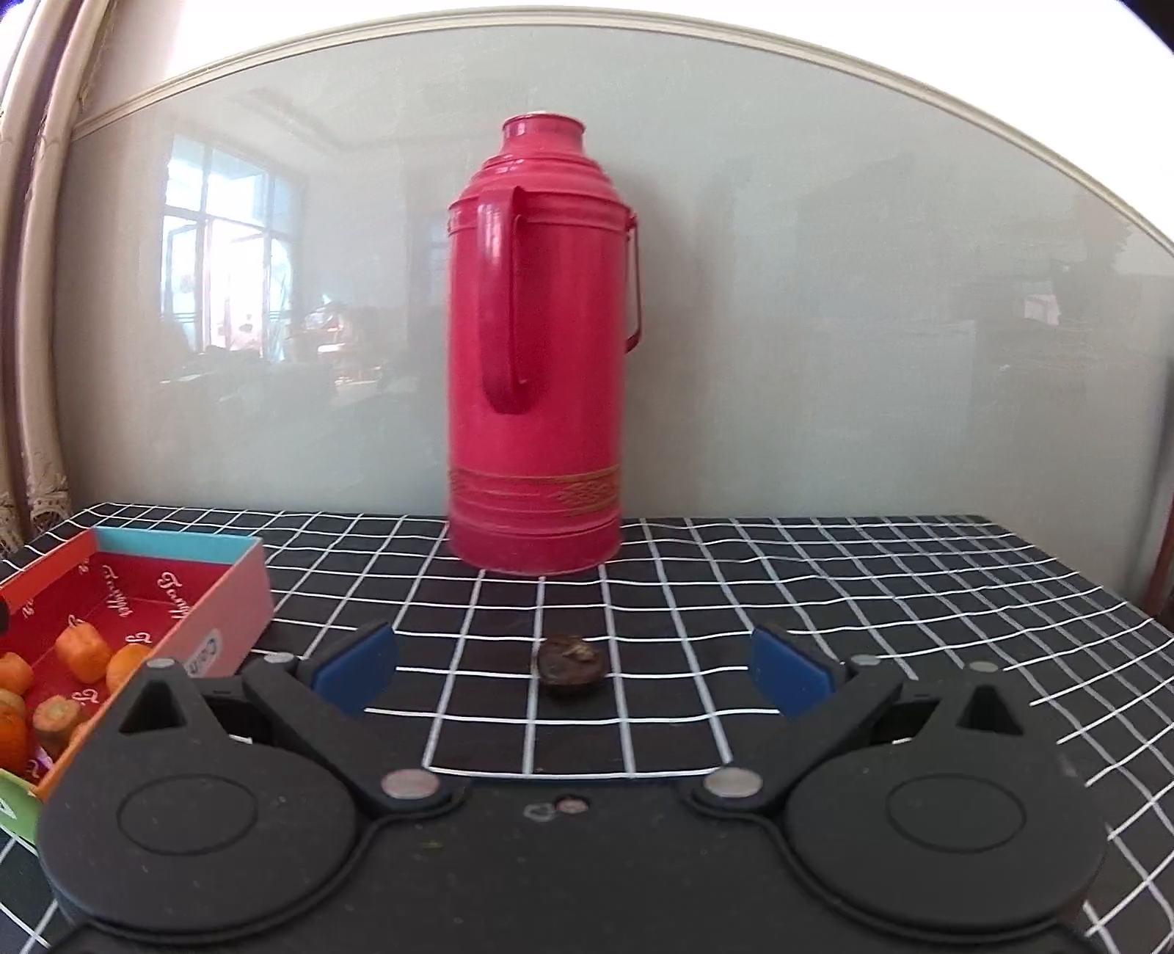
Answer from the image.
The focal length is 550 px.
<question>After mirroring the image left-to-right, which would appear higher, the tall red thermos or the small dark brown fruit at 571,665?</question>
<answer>the tall red thermos</answer>
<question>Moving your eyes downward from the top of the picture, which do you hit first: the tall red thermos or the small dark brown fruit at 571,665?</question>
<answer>the tall red thermos</answer>
